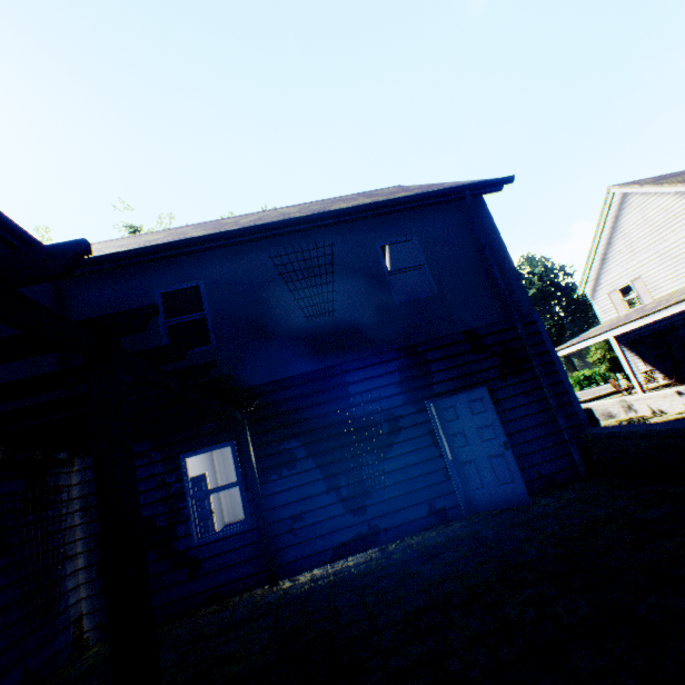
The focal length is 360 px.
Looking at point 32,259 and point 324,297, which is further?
point 324,297

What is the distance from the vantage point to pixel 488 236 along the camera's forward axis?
343 inches

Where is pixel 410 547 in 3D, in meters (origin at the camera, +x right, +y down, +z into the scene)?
(1.15, 3.45, 6.03)

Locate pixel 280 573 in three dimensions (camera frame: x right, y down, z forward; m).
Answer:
(-1.10, 4.07, 6.30)

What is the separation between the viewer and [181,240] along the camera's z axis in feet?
24.6

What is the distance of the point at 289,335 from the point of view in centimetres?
756

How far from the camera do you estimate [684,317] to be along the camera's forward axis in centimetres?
1897

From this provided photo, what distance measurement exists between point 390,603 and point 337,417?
3.34 meters

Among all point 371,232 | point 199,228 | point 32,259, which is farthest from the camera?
point 199,228

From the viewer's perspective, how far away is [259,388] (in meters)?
7.19

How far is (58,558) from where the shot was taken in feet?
18.4

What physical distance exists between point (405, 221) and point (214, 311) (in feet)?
16.2

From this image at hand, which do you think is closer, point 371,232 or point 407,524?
point 407,524

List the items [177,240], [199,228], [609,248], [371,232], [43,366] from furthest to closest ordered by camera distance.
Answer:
1. [609,248]
2. [199,228]
3. [371,232]
4. [177,240]
5. [43,366]

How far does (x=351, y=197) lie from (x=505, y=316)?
24.9 ft

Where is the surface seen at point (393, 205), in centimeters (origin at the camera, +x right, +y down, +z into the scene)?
(117, -321, 830)

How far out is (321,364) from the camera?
24.4ft

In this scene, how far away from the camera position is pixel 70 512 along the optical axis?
6170mm

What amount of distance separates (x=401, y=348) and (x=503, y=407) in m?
2.43

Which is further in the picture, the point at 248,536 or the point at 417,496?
the point at 417,496

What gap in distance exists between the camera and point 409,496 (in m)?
6.85

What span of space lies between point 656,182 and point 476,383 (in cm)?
2010

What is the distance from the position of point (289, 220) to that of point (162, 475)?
575 cm
